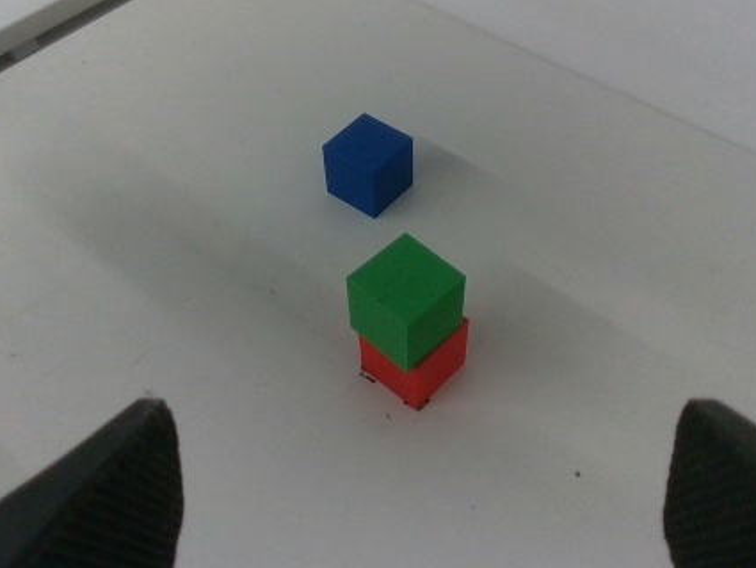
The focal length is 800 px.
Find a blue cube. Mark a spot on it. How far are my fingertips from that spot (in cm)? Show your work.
Where the fingertips would meet: at (418, 468), depth ≈ 11.9 cm
Blue cube: at (367, 152), depth ≈ 59.3 cm
Ahead = object depth − fingertip depth = 59.3 − 11.9 = 47.4 cm
Right of the fingertips ≈ -0.8 cm
Down from the fingertips ≈ -10.5 cm
Total distance = √(ahead² + right² + down²) = √(47.4² + (-0.8)² + (-10.5)²) = 48.6 cm
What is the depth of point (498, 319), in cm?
54.5
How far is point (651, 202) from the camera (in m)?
0.614
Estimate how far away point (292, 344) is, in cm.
53.7
